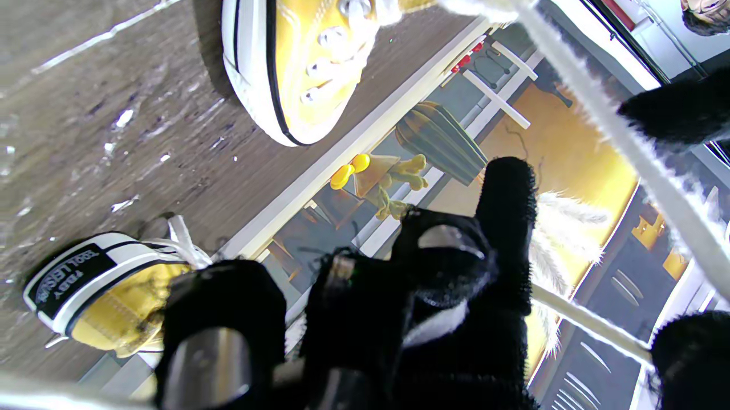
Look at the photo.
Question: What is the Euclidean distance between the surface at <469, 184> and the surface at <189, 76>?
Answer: 536 millimetres.

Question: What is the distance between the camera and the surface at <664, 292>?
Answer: 648 millimetres.

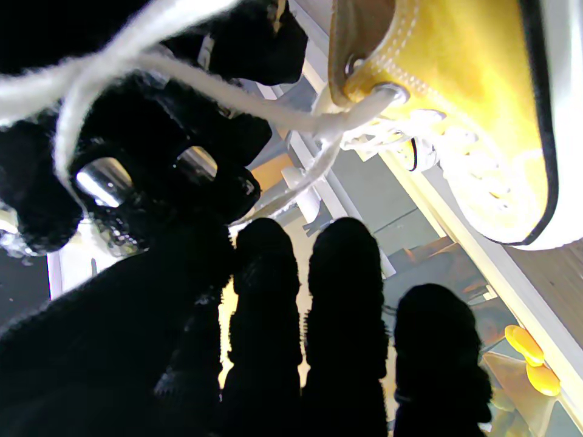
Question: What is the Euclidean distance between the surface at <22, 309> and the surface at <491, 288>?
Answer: 3406 millimetres.

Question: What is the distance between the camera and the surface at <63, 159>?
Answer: 74 millimetres.

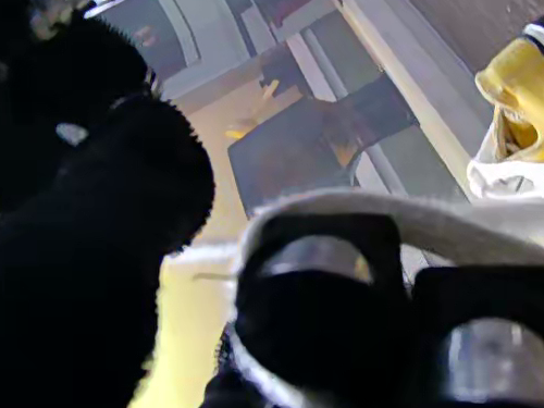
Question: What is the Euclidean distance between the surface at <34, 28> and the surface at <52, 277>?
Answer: 99 millimetres.

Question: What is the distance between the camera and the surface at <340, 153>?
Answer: 713 millimetres.

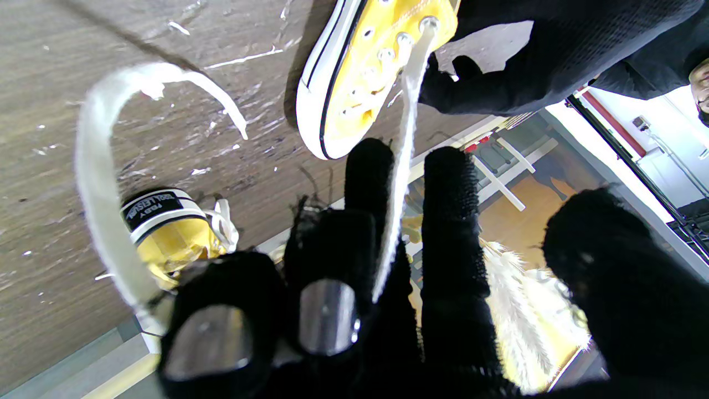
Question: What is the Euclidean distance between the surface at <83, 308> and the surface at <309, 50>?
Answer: 380 millimetres.

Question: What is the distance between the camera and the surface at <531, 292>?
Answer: 637 millimetres.

